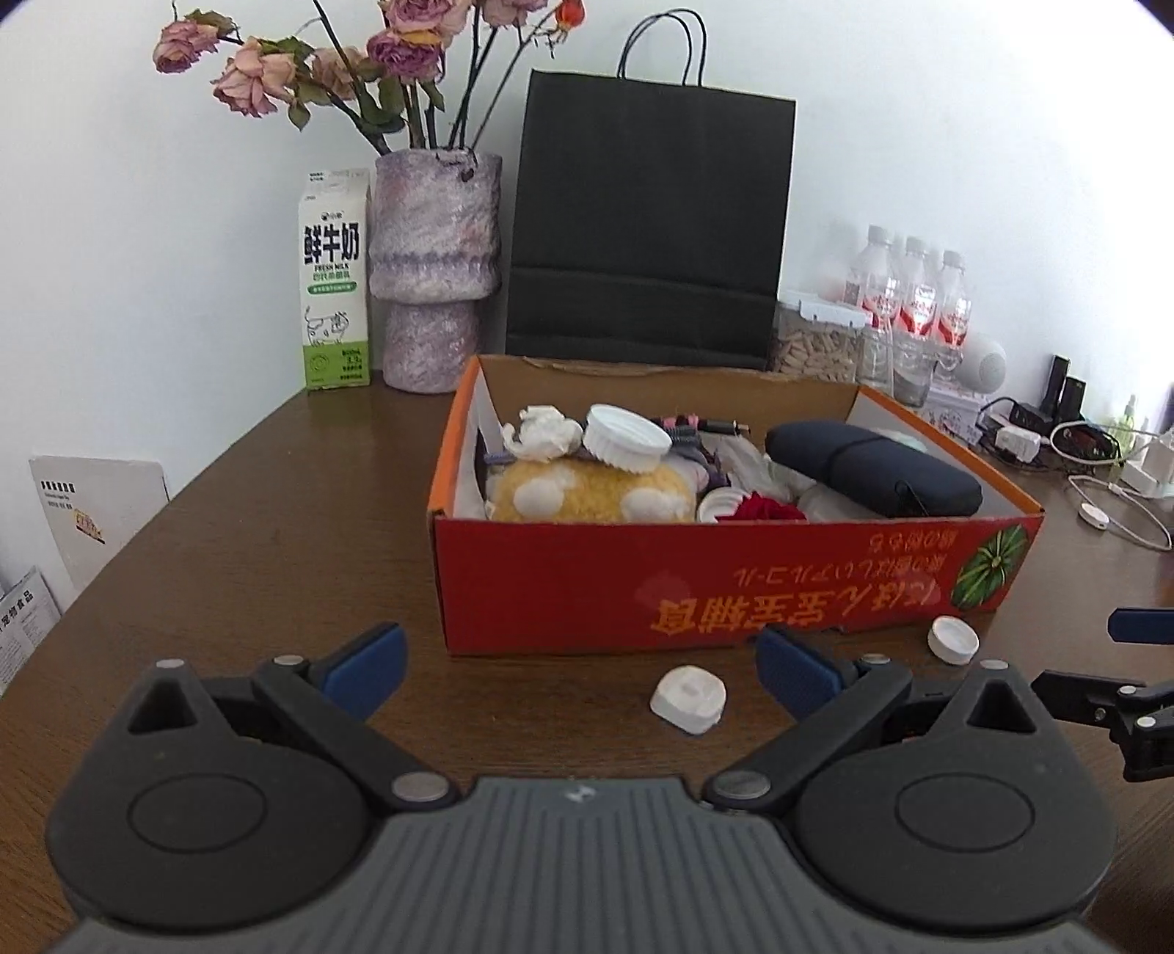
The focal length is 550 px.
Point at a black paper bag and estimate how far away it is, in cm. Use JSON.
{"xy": [650, 216], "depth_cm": 45.3}
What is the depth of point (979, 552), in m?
0.23
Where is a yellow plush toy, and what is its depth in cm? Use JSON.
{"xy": [569, 488], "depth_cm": 25.4}
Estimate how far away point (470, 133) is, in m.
0.48
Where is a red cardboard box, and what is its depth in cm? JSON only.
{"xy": [519, 588], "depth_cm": 20.4}
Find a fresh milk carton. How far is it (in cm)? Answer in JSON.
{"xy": [332, 213], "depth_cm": 44.8}
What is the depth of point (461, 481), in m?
0.23
